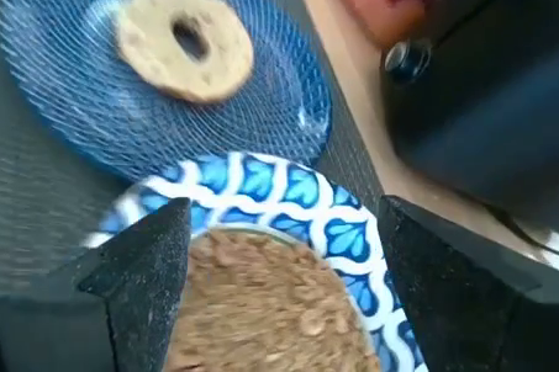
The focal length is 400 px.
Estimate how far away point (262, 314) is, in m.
0.178
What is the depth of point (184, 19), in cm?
26.3
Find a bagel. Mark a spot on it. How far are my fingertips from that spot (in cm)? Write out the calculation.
Where the fingertips would meet: at (285, 215), depth ≈ 10.9 cm
Bagel: at (168, 6), depth ≈ 26.1 cm
Forward = object depth − fingertip depth = 26.1 − 10.9 = 15.2 cm
Right of the fingertips ≈ -6.1 cm
Down from the fingertips ≈ -11.0 cm
Distance = √(forward² + right² + down²) = √(15.2² + (-6.1)² + (-11.0)²) = 19.7 cm
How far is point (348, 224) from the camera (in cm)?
22.1
